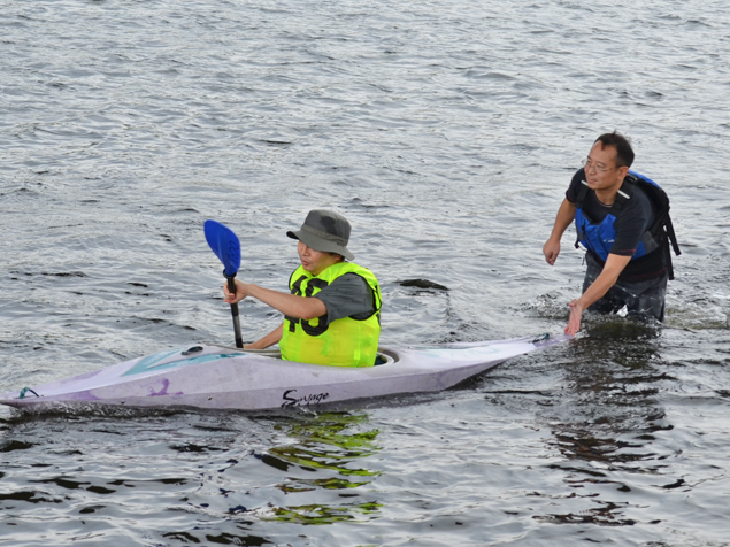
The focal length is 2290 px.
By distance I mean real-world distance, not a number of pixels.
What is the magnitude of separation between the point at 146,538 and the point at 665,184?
1421 centimetres

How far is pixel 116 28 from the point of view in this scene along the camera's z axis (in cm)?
3366

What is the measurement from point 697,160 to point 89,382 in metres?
13.6

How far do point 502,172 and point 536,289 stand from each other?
19.8 ft

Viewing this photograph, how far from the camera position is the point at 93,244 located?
18.5 m

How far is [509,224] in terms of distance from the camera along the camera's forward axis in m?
20.9

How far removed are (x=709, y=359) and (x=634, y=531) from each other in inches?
187

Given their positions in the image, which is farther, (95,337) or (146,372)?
(95,337)

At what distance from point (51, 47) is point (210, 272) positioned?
14.2 m

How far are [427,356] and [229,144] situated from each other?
427 inches

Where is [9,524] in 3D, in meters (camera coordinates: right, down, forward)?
(-1.53, 1.08, 9.82)

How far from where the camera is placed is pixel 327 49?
32789 millimetres

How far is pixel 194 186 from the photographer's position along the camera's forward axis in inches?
856

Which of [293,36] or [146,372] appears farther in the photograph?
[293,36]

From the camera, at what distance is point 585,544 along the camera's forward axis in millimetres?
9945

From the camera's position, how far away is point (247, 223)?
2001 cm

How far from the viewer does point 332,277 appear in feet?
40.7

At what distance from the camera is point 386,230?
20.2 m

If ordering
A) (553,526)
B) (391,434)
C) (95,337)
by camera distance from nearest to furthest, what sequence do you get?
(553,526)
(391,434)
(95,337)

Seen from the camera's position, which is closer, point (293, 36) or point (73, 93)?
point (73, 93)

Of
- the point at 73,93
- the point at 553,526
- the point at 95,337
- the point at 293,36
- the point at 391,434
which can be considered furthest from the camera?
the point at 293,36

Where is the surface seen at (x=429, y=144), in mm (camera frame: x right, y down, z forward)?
(712, -1431, 25343)

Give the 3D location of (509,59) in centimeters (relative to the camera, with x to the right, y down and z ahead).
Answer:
(210, -311, 3326)
